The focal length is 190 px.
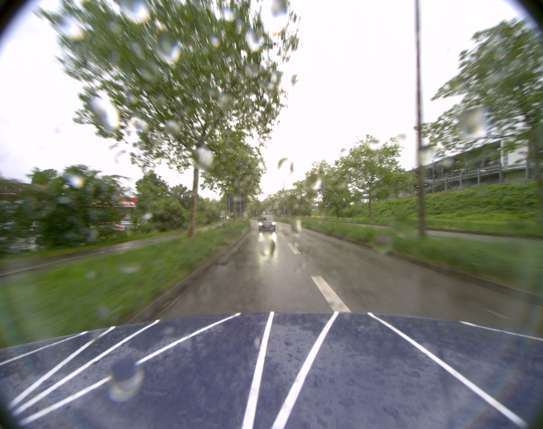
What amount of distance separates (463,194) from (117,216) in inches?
1882

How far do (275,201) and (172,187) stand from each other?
4140cm

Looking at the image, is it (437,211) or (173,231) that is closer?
(173,231)

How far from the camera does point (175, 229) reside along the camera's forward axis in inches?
885

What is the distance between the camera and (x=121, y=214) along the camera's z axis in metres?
12.6

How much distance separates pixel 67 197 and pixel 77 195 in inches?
15.8

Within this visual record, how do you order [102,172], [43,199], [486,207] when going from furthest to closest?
[486,207]
[102,172]
[43,199]

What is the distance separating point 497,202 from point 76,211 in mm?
43482

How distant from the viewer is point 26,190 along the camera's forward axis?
842 centimetres

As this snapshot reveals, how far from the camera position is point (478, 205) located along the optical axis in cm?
2812

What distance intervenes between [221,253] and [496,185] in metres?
42.6

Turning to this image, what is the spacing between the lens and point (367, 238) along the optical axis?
8388 millimetres

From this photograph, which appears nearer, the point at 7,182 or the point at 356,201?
the point at 7,182

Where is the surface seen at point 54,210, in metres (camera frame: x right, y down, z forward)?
(-12.03, -0.35, 10.54)

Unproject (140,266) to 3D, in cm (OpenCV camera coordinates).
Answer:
(-365, 137, 528)

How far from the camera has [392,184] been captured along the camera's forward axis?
24506mm

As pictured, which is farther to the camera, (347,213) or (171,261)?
(347,213)

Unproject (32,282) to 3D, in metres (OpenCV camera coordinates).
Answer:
(-5.75, 1.57, 4.56)

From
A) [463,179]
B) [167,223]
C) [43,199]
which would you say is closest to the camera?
[43,199]

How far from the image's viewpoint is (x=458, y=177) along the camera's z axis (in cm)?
6086

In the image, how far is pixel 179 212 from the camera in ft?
73.1

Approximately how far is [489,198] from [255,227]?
32.7 metres

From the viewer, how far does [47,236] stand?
34.6 feet
